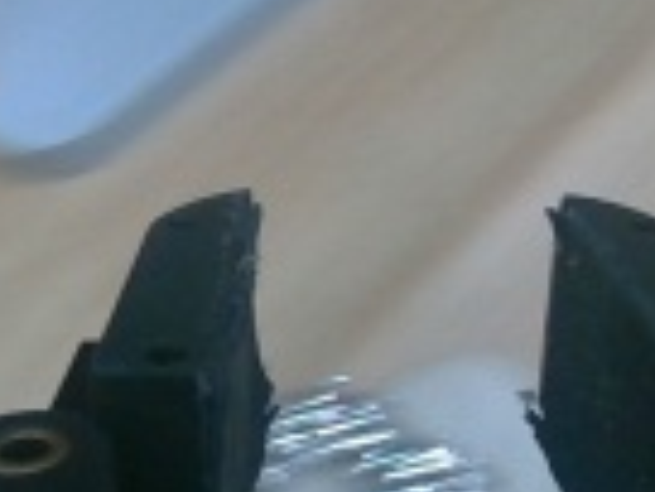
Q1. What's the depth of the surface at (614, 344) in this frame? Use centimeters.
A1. 9.0 centimeters

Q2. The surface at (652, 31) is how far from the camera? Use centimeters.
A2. 23.5 centimeters

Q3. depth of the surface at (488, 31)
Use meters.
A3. 0.240 meters

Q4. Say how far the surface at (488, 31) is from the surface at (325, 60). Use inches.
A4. 1.5 inches

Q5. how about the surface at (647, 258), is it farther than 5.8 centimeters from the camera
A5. yes

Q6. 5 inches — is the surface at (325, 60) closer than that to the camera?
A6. no

